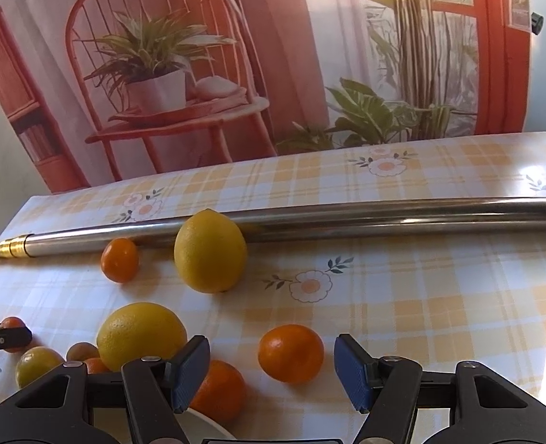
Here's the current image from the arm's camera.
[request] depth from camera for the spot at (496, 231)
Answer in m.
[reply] 0.242 m
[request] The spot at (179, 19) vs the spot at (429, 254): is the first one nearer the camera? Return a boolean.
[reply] false
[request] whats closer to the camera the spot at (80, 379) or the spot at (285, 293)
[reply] the spot at (80, 379)
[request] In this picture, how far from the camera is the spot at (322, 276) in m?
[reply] 0.261 m
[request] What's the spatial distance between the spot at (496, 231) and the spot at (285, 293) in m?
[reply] 0.174 m
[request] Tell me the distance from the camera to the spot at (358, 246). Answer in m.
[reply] 0.274 m
